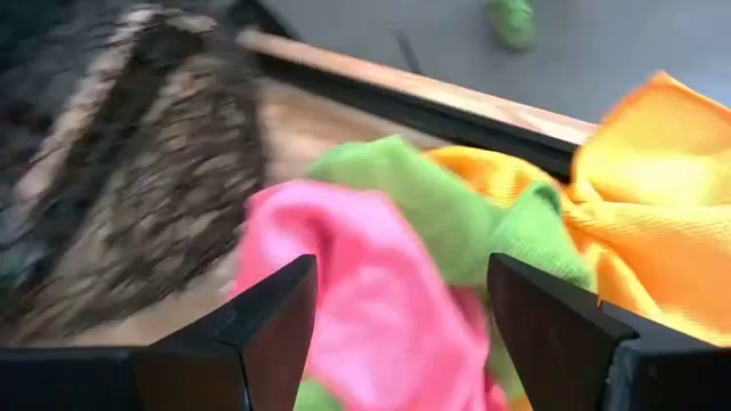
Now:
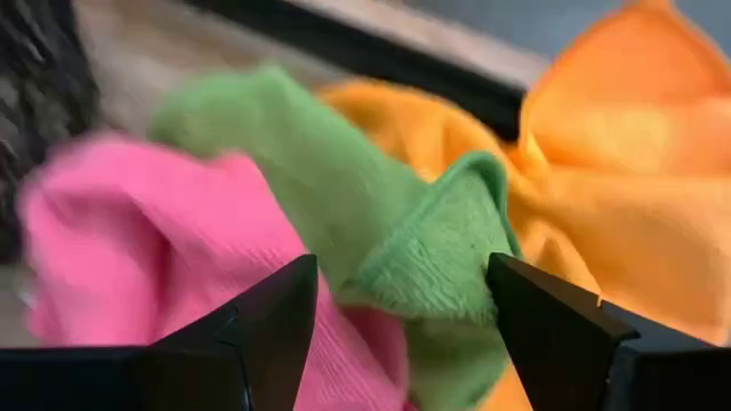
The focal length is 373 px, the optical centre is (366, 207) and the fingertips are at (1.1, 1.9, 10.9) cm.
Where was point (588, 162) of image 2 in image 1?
[631, 198]
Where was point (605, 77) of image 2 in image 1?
[639, 134]
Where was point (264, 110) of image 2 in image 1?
[386, 163]
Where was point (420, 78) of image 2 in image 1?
[498, 143]
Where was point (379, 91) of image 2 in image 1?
[467, 152]
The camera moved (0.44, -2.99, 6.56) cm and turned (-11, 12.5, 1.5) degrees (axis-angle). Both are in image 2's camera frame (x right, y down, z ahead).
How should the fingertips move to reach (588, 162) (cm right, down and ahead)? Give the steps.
Same point in image 1: (631, 198)
Lens distortion: small
Without the rotation = (631, 198) rotated by (11, -12.5, -1.5) degrees = (527, 125)
Shift in x = 527 − 588 = -61 px
Pixels from centre = 527 − 366 = 161 px
Depth = (focal length × move right − pixels from centre × move ahead) / shift = (373 × 0.44 − 161 × 6.56) / (-61) = (164.12 − 1056.16) / (-61) = -892.04 / (-61) = 14.6 cm
Right of the camera ≈ 8.8 cm
Down from the camera ≈ -1.8 cm
From the fingertips = (right, down, depth) − fingertips = (8.8, -1.8, 14.6) − (1.1, 1.9, 10.9) = (7.7, -3.7, 3.7) cm
Between the fingers? no
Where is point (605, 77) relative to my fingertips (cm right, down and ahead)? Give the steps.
Same point in image 1: (639, 134)
Lens distortion: small
Without the rotation = (639, 134) rotated by (11, -12.5, -1.5) degrees = (538, 64)
Shift in x = 538 − 605 = -67 px
Pixels from centre = 538 − 366 = 172 px
Depth = (focal length × move right − pixels from centre × move ahead) / shift = (373 × 0.44 − 172 × 6.56) / (-67) = (164.12 − 1128.32) / (-67) = -964.2 / (-67) = 14.4 cm
Right of the camera ≈ 9.4 cm
Down from the camera ≈ -5.1 cm
From the fingertips = (right, down, depth) − fingertips = (9.4, -5.1, 14.4) − (1.1, 1.9, 10.9) = (8.3, -7.0, 3.5) cm
Between the fingers? no
